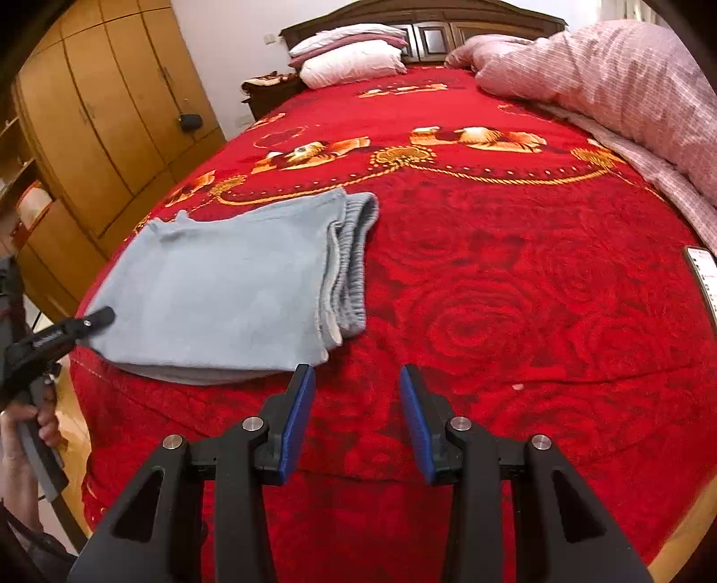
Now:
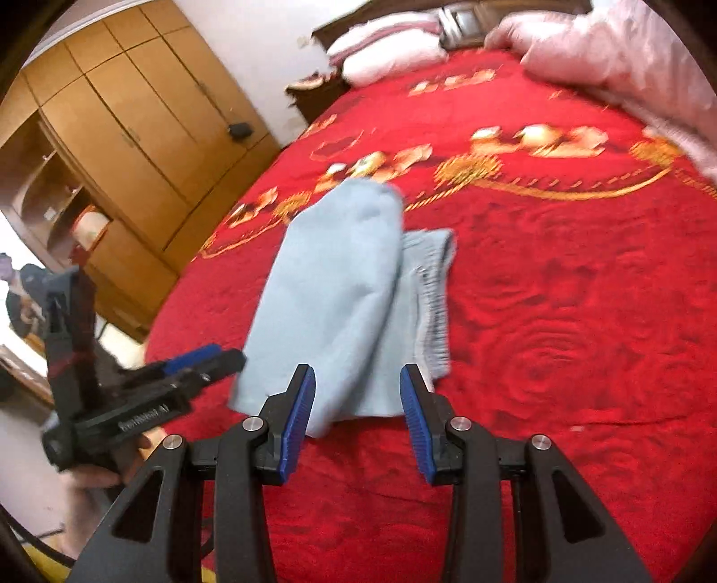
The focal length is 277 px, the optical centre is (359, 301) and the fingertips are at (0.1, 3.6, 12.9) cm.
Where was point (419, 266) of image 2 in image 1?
[333, 220]
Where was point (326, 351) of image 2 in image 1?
[246, 312]
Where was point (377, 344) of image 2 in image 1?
[295, 301]
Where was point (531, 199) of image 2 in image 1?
[464, 181]
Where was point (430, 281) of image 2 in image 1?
[345, 235]
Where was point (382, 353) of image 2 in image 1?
[299, 309]
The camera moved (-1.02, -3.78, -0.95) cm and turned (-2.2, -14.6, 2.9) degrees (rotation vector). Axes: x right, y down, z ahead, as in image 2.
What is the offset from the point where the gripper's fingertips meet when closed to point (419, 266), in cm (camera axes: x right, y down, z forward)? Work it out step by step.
In image 1: (333, 220)
Lens distortion: small
With the camera's turn undone = (333, 220) rotated by (2.2, 14.6, -2.9) degrees = (400, 207)
Shift in y = 207 - 266 = -59 px
Pixels from centre = 207 - 301 = -94 px
Depth = (focal length * move down - pixels from centre * move ahead) / shift = (277 * (-3.78) - (-94) * (-0.95)) / (-59) = (-1047.06 - 89.3) / (-59) = -1136.36 / (-59) = 19.3 cm
Right of the camera = (x - centre x) * depth / focal length = (419 - 359) * 19.3 / 277 = 4.2 cm
Down from the camera = (y - centre y) * depth / focal length = (266 - 301) * 19.3 / 277 = -2.4 cm
From the fingertips = (right, down, depth) - fingertips = (4.2, -2.4, 19.3) - (0.1, 3.6, 12.9) = (4.1, -6.0, 6.4) cm
Would closing now pinch that exact spot? no
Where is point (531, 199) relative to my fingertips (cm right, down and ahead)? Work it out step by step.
In image 1: (464, 181)
Lens distortion: significant, but it mostly cancels in the depth
With the camera's turn undone = (464, 181) rotated by (2.2, 14.6, -2.9) degrees = (551, 141)
Shift in y = 141 - 199 = -58 px
Pixels from centre = 141 - 301 = -160 px
Depth = (focal length * move down - pixels from centre * move ahead) / shift = (277 * (-3.78) - (-160) * (-0.95)) / (-58) = (-1047.06 - 152) / (-58) = -1199.06 / (-58) = 20.7 cm
Right of the camera ≈ 16.0 cm
Down from the camera ≈ -9.4 cm
From the fingertips = (right, down, depth) - fingertips = (16.0, -9.4, 20.7) - (0.1, 3.6, 12.9) = (15.9, -13.0, 7.8) cm
Would closing now pinch that exact spot? no
